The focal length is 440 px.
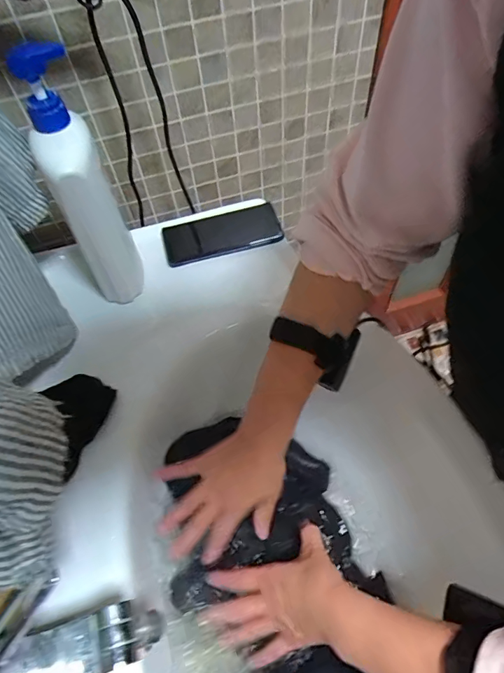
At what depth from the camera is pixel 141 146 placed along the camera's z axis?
68.1 centimetres

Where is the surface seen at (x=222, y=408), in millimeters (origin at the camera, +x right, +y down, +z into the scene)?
(-39, 95, 576)

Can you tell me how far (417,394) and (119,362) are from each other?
0.377 meters

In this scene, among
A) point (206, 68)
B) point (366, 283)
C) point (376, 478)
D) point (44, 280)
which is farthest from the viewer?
point (206, 68)

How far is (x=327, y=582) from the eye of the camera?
1.280ft

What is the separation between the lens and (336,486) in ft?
1.756

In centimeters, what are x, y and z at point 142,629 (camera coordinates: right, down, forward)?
(-8.4, 22.6, 33.6)

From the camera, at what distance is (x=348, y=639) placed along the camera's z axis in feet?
1.146

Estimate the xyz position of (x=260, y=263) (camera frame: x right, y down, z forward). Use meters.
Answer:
(0.012, -0.103, 0.613)

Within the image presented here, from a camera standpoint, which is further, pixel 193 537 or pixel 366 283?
pixel 193 537

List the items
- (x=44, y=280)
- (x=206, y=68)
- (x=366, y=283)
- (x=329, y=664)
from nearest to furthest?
(x=366, y=283)
(x=329, y=664)
(x=44, y=280)
(x=206, y=68)

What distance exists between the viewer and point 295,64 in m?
0.655

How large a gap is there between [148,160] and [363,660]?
2.301 feet

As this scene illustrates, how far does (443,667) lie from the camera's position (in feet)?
0.969

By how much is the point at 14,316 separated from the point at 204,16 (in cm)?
44.9

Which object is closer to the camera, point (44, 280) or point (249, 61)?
point (44, 280)

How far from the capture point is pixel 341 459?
54.9 centimetres

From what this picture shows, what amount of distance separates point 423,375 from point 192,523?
0.337 metres

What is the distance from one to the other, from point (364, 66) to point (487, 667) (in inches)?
30.16

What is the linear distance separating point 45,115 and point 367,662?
546 mm

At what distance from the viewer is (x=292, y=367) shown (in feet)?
1.435

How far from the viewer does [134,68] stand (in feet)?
1.916

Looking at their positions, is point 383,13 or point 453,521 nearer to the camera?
point 453,521
